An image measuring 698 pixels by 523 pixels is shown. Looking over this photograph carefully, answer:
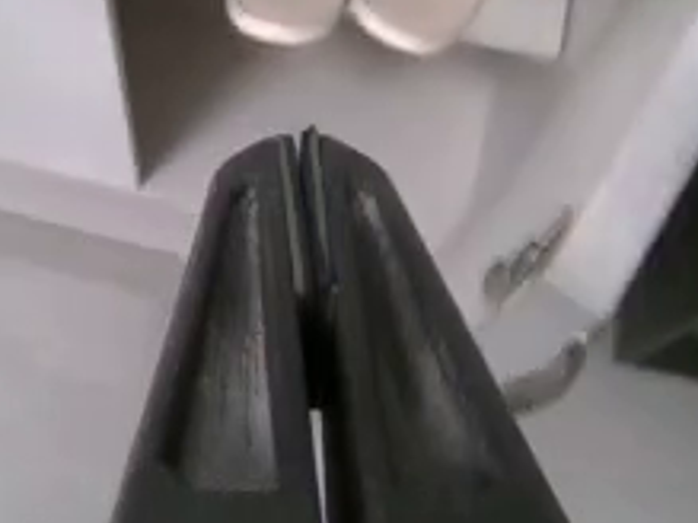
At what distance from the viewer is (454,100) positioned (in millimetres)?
960

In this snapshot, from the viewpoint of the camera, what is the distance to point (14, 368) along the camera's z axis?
1001 mm

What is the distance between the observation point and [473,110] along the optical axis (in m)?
0.96

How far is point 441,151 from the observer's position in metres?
0.95

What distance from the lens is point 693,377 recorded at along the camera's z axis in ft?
3.53

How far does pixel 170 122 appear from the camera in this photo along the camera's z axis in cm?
91.5

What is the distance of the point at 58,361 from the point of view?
1008 millimetres

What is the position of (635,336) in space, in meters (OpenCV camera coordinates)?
(0.252, 0.066, 0.983)

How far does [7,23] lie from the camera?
0.65 m

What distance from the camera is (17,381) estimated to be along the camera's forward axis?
1.00 meters
